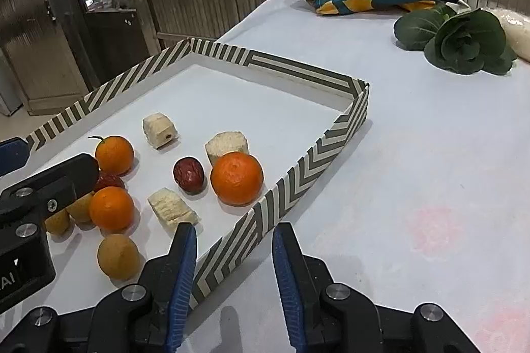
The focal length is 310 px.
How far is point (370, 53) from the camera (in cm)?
33.5
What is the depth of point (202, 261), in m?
0.141
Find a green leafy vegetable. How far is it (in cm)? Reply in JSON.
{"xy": [465, 44], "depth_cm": 28.8}
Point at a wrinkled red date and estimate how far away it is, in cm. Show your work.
Position in the image: (188, 172)
Opposite edges: (181, 158), (198, 192)
Span in the image = sqrt((198 - 181)^2 + (192 - 158)^2) = 38 px
True span: about 2.7 cm
Depth = focal length * true span / span in the image = 310 * 2.7 / 38 = 22.0 cm
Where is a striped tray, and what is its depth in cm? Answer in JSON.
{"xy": [233, 248], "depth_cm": 15.8}
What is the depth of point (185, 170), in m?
0.215
